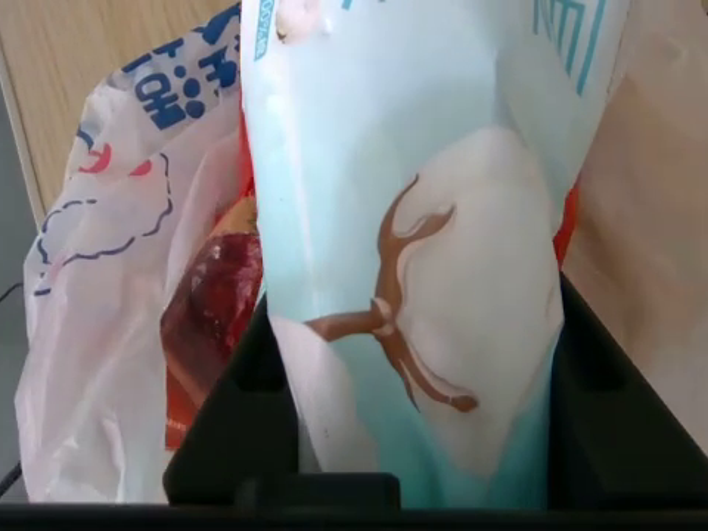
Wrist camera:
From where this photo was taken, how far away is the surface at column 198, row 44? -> 0.235 meters
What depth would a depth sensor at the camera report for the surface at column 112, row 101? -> 0.228 meters
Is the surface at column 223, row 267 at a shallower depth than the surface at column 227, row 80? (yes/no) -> yes
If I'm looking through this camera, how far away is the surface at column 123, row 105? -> 0.227 meters
